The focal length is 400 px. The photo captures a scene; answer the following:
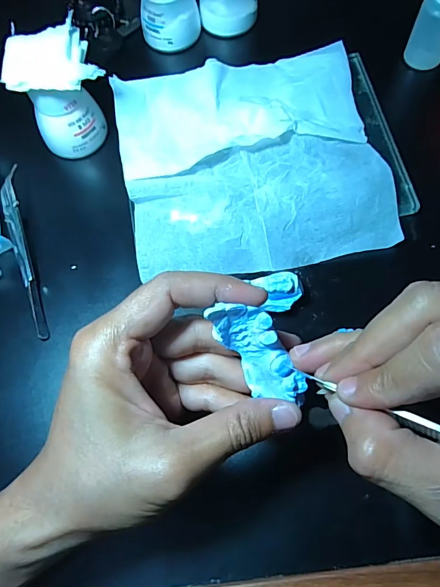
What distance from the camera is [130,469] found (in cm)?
15.9

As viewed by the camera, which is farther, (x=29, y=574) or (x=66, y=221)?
(x=66, y=221)

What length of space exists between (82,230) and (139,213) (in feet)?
0.224

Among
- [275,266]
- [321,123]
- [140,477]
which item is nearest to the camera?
[140,477]

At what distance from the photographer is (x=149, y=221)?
28.7 cm

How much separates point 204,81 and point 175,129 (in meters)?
0.043

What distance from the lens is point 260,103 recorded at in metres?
0.310

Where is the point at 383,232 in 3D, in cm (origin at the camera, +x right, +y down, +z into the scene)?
(11.3, -4.1, 28.3)

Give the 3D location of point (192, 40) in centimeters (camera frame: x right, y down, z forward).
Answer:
(-2.4, -21.7, 36.7)

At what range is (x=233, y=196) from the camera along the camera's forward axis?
28.7cm

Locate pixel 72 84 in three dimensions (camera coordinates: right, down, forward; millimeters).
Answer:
(-95, -132, 269)

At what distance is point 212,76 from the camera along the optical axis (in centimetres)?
31.5

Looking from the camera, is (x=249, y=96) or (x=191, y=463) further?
(x=249, y=96)

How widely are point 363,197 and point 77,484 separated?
0.801ft

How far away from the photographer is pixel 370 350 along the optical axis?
0.156m

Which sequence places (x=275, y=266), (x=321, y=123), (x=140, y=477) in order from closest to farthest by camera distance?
(x=140, y=477) → (x=275, y=266) → (x=321, y=123)

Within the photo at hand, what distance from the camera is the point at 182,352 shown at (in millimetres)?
199

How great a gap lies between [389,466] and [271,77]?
0.956 feet

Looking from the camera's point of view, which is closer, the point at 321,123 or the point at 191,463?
the point at 191,463

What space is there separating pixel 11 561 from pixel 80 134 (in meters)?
0.276

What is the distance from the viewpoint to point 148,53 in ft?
1.229

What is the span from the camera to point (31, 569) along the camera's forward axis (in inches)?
6.73

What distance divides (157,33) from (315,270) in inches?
9.53
